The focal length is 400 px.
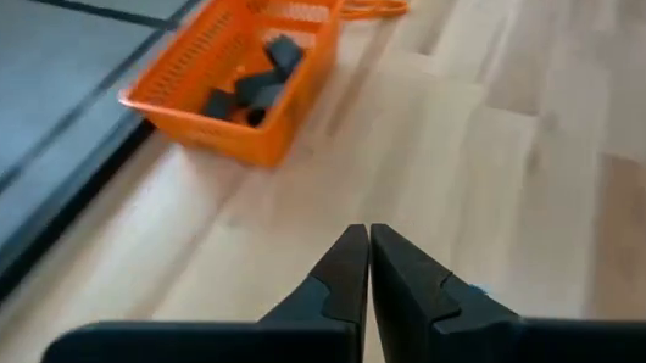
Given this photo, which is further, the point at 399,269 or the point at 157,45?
the point at 157,45

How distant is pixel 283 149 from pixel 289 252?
76 millimetres

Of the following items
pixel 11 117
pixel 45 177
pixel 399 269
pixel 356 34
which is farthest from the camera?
pixel 11 117

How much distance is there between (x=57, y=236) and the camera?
27.4cm

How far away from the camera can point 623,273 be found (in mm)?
212

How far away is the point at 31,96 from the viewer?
1784 mm

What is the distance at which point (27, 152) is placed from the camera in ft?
5.194

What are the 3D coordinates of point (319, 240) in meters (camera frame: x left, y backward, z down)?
(0.002, -0.250, 0.037)

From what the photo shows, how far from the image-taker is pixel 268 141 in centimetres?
25.1

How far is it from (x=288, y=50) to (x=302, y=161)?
8.5cm

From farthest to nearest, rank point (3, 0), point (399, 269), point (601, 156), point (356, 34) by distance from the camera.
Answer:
point (3, 0) → point (356, 34) → point (601, 156) → point (399, 269)

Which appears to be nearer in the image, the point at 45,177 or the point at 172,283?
the point at 172,283

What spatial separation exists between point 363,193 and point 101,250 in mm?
179

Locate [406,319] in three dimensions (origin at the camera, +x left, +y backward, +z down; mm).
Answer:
(-15, -70, 25)

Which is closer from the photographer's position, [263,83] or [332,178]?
[332,178]

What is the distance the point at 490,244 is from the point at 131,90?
0.824 feet

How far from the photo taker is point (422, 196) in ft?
0.844

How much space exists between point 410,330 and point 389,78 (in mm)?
282

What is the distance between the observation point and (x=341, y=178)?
27.4 cm

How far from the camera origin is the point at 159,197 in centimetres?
28.6

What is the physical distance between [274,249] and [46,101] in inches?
76.82

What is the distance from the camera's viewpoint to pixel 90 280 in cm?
25.6

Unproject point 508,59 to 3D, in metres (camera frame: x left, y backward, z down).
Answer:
(-0.154, -0.318, -0.101)
